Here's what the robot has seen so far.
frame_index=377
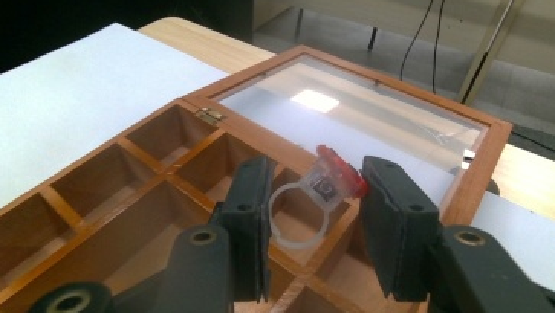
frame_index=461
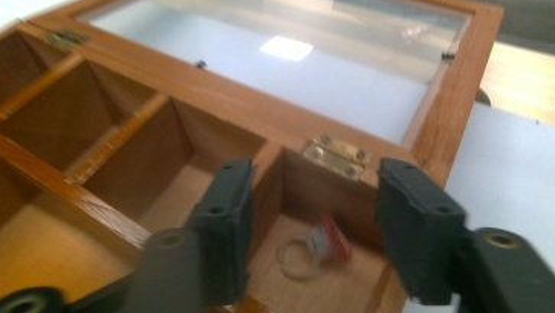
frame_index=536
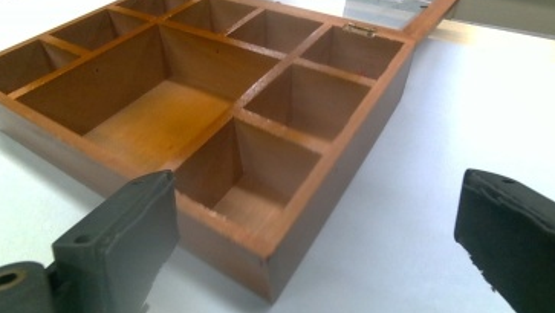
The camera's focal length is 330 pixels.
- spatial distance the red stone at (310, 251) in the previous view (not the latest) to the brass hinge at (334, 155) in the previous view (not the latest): 2.1 in.
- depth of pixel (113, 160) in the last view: 6.5 in.
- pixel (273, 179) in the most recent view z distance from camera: 7.8 in.
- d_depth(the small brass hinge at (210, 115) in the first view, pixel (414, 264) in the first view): 8.7 in.
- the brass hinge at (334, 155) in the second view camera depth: 5.3 in.
